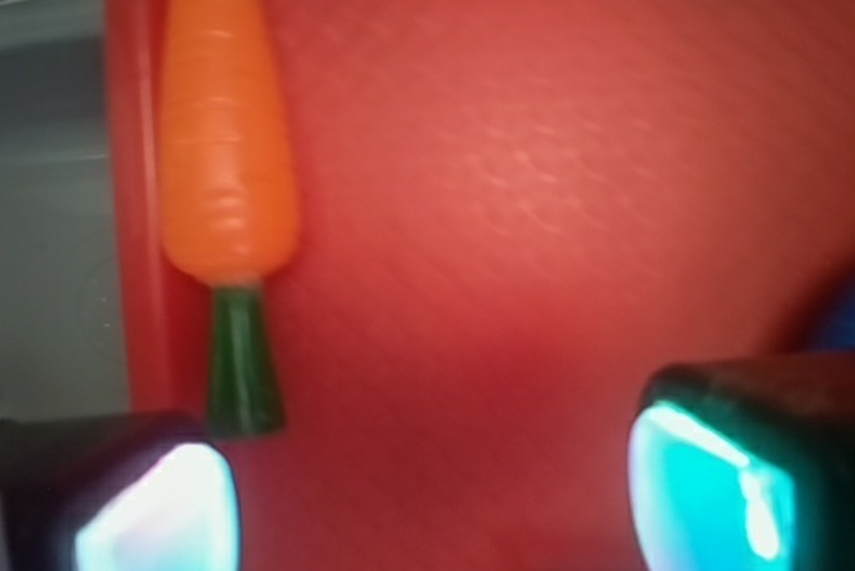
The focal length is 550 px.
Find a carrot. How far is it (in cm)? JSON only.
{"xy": [227, 132], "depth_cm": 11.3}
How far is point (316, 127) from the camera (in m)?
0.131
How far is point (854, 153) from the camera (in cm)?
13.3
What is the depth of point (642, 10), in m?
0.131
